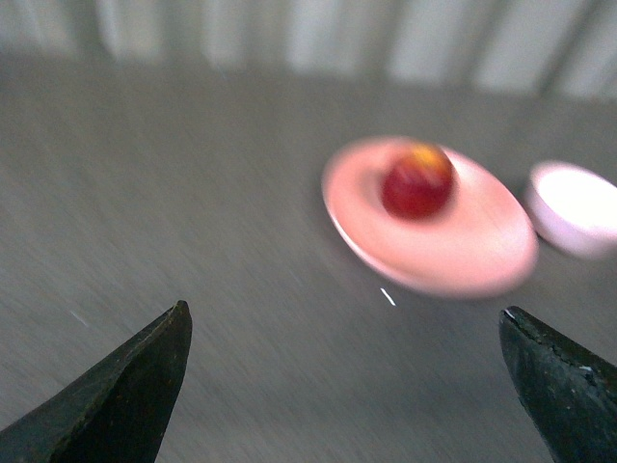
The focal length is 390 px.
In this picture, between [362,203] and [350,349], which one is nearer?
[350,349]

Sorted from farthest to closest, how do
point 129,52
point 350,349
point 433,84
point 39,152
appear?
point 433,84
point 129,52
point 39,152
point 350,349

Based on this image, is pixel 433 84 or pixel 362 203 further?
pixel 433 84

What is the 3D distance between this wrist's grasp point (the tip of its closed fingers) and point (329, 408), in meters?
0.201

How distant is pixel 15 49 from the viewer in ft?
1.850

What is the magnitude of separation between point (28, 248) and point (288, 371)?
24.9 centimetres

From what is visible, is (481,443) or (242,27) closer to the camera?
(481,443)

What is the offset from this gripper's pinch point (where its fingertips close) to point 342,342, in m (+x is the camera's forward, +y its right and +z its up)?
(0.210, 0.019, -0.064)

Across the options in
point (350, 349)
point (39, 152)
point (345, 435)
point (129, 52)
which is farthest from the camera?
point (129, 52)

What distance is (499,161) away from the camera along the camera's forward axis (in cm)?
53.9

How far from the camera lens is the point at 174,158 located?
0.442 meters

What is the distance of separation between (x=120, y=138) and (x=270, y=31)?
0.327 meters

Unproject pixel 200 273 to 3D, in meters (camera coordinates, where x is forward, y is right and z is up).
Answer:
(0.338, -0.095, -0.032)

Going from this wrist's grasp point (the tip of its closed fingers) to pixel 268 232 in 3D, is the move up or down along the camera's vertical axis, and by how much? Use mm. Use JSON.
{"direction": "up", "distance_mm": 25}

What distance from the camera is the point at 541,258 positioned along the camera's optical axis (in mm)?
412

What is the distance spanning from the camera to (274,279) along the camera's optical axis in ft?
1.132

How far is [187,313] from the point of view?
0.330 ft

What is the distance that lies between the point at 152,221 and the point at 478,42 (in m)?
0.627

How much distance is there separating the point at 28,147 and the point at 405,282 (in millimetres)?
428

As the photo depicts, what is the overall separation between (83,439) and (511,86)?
85.8 centimetres

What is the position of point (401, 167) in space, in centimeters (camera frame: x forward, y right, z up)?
(38.1, 9.2, 6.9)

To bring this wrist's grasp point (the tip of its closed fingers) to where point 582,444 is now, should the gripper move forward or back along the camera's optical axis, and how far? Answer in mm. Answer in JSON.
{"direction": "back", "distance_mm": 28}

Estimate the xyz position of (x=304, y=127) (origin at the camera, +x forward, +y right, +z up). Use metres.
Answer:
(0.526, -0.005, 0.149)

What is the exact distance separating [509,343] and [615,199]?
1.560ft

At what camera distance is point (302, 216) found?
40.3cm

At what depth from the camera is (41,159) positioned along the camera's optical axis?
0.411 meters

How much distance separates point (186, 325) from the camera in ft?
0.322
